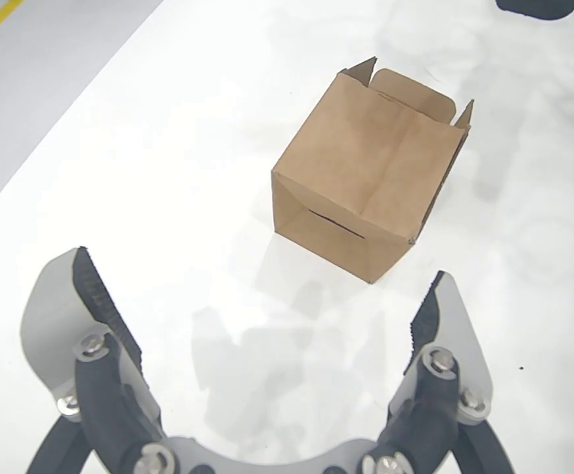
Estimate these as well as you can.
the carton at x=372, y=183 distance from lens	16 centimeters.
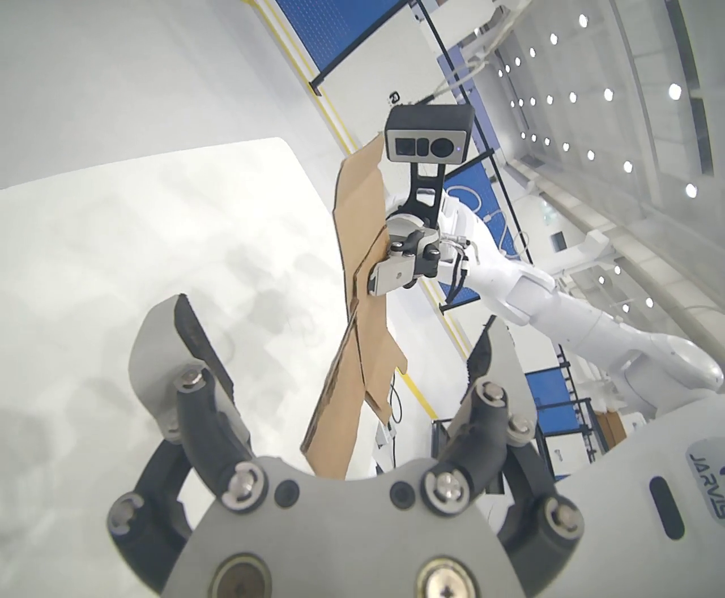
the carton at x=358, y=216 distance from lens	15 centimeters.
